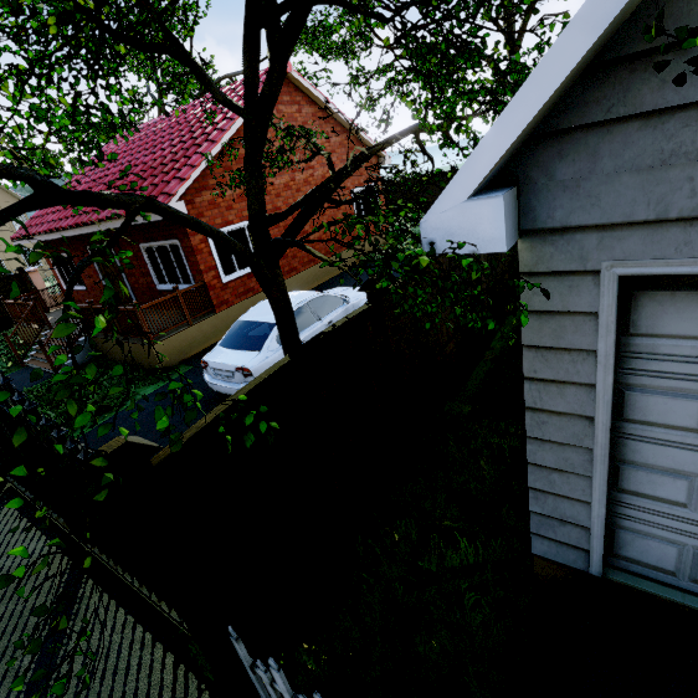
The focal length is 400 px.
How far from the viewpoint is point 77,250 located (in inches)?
557

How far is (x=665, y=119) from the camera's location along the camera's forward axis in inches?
68.5

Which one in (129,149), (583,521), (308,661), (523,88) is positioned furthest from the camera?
(129,149)

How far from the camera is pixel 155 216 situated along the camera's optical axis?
955cm

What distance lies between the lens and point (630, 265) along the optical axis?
6.73 ft

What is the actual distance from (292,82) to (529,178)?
1318 centimetres

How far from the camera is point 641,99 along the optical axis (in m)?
1.74

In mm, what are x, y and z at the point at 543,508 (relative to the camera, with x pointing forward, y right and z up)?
(3150, 1530, -1245)

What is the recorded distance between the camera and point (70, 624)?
14.8ft

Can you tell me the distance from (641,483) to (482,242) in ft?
6.79

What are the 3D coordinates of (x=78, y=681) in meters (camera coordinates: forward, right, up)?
(3.96, -2.53, -3.10)

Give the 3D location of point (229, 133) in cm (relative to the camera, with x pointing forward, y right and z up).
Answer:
(1049, -322, 582)

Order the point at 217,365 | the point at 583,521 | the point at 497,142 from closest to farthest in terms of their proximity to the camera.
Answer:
the point at 497,142 < the point at 583,521 < the point at 217,365

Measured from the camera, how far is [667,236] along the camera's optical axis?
1.92 metres

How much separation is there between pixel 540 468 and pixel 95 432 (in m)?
8.26

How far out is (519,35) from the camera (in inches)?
505

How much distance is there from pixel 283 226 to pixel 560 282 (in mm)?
11618

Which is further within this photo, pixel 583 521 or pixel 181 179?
pixel 181 179

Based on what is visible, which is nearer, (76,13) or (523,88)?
(523,88)

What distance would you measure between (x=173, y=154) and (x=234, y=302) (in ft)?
14.8

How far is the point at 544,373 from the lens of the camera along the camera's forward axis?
8.57 ft

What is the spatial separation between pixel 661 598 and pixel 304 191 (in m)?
13.3

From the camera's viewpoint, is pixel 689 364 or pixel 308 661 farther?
pixel 308 661
